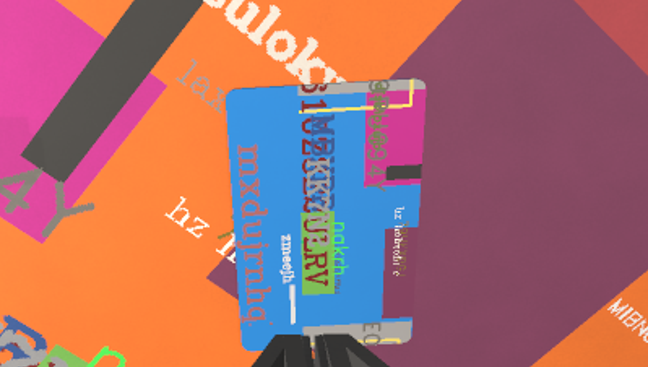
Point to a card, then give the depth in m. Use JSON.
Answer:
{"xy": [327, 208], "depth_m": 0.207}

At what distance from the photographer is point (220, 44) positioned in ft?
0.606

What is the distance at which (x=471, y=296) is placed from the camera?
0.740ft

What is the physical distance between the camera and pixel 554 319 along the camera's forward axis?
0.233 metres

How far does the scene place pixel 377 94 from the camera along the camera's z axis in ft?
0.639

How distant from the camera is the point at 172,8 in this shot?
0.589 ft
